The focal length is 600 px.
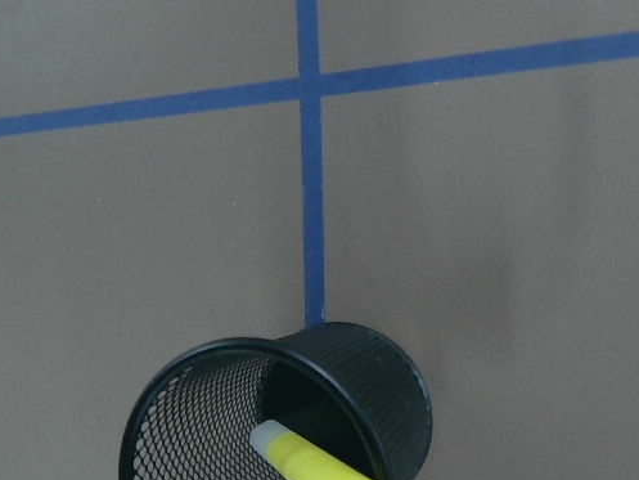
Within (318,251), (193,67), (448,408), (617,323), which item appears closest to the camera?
(617,323)

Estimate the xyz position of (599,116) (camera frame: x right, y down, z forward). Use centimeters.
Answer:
(11.1, -4.9, 23.6)

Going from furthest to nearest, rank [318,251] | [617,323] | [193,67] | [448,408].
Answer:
[193,67], [318,251], [448,408], [617,323]

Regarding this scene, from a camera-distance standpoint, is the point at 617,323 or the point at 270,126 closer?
the point at 617,323

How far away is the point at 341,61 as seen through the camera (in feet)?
0.896

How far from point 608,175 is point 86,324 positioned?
0.855 feet

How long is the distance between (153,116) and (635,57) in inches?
8.63

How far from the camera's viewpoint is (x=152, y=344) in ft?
0.992

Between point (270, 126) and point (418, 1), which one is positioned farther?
point (270, 126)

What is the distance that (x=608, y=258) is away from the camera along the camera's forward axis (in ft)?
0.764

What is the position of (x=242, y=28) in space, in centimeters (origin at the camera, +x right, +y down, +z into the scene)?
(-3.7, -10.0, 29.0)

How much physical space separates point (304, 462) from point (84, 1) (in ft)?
0.870

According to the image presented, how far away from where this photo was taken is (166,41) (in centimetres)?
30.5

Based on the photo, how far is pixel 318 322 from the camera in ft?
0.894

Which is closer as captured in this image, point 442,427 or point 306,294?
point 442,427

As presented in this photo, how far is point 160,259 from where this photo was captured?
0.992ft

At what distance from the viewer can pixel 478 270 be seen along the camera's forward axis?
0.250 m

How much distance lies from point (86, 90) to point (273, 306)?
15.4 cm

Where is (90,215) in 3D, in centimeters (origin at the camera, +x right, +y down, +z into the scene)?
(-12.0, -1.3, 31.8)

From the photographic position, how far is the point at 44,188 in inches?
12.94

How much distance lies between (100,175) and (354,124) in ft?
0.455

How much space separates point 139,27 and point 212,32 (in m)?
0.043

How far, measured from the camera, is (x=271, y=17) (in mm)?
285
